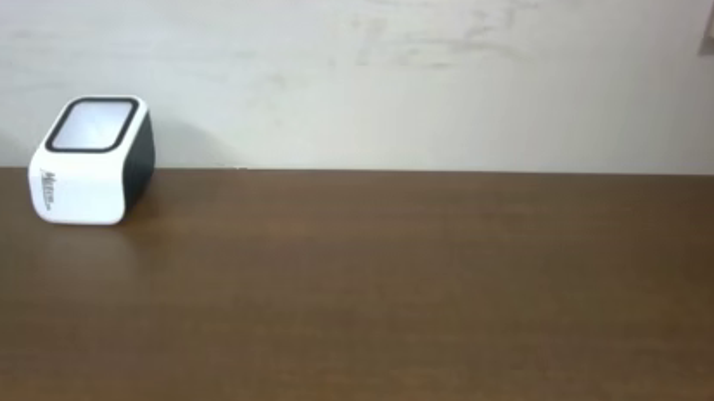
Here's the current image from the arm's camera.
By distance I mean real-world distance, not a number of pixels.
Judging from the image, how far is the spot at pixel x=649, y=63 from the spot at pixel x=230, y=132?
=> 43.4 centimetres.
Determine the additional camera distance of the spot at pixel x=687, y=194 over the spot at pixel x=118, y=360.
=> 24.9 centimetres.
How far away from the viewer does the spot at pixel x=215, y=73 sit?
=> 59.2 centimetres.
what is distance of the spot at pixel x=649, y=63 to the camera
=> 58.8 centimetres.
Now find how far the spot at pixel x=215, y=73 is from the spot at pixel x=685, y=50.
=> 47.0 centimetres.
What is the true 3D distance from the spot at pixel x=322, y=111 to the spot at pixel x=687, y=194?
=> 38.3 centimetres.
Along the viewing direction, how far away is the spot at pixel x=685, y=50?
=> 58.3 centimetres.
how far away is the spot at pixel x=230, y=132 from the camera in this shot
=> 62.1 centimetres.
